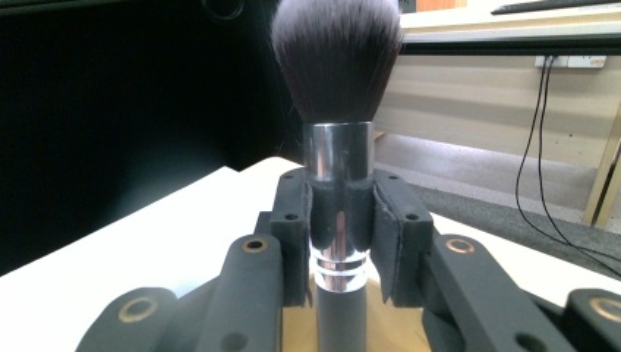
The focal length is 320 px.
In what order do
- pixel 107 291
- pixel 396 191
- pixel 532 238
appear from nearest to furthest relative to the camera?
pixel 396 191 < pixel 107 291 < pixel 532 238

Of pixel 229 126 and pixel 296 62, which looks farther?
pixel 229 126

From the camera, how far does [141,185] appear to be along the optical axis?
3.748 ft

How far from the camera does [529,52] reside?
2.445ft

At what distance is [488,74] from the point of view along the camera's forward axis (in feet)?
3.806

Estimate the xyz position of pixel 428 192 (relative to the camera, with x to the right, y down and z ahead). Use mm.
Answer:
(576, 87, 1544)

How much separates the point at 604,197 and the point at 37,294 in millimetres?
1548

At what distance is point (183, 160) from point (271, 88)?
468 millimetres

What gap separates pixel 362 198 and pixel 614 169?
4.605 feet

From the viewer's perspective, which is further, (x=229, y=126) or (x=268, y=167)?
(x=229, y=126)

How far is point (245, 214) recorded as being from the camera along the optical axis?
0.421m

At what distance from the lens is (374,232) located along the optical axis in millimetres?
89

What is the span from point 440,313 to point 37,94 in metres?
1.189

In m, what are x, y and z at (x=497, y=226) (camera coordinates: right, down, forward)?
(0.753, 0.208, 1.271)

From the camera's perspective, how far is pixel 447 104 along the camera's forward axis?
51.74 inches

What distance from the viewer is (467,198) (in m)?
1.450

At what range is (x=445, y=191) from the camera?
1.531m

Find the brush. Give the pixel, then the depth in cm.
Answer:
(339,176), 7.8 cm
